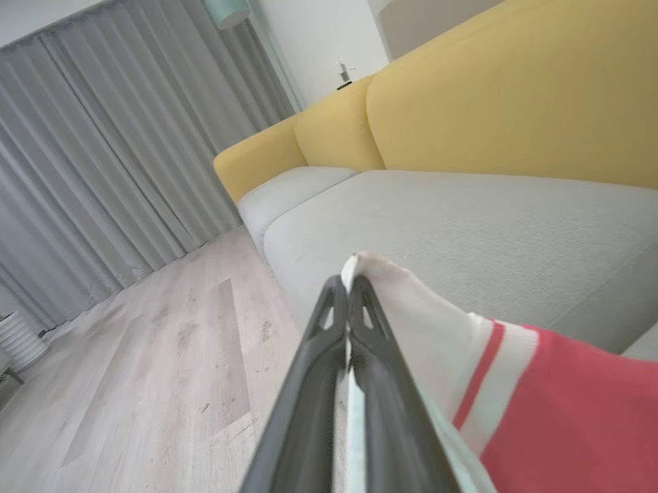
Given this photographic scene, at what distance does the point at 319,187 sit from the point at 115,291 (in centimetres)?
265.0

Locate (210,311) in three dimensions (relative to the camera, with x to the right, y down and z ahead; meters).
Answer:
(-0.615, 0.343, 1.764)

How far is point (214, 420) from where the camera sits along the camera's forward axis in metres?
1.005

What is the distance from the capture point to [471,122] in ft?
2.735

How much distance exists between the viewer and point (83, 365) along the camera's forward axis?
1.903 metres

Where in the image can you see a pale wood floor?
(184, 355)

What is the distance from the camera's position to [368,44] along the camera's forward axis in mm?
1621

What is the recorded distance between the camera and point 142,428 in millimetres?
1133

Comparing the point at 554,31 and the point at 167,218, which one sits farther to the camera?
the point at 167,218

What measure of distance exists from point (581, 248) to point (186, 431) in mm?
1134

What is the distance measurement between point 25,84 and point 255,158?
191.2 centimetres

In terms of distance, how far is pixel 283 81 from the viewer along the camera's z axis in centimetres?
309.5

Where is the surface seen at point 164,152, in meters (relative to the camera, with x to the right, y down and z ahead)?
(-1.443, -0.827, 3.027)

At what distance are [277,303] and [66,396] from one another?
1177 millimetres

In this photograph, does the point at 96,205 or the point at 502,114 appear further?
the point at 96,205

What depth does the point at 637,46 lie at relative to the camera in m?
0.454

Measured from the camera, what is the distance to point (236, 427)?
0.935 metres

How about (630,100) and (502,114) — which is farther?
(502,114)
